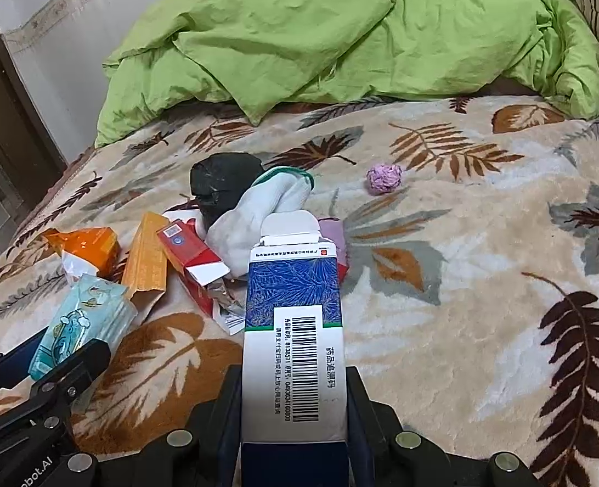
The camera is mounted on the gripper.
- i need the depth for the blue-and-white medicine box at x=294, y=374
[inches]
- 4 inches
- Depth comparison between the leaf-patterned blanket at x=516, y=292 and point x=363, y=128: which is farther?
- point x=363, y=128
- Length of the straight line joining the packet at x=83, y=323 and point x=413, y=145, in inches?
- 15 inches
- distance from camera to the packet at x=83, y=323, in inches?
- 6 inches
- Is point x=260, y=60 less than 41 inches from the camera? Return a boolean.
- true
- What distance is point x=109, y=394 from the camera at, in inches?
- 8 inches
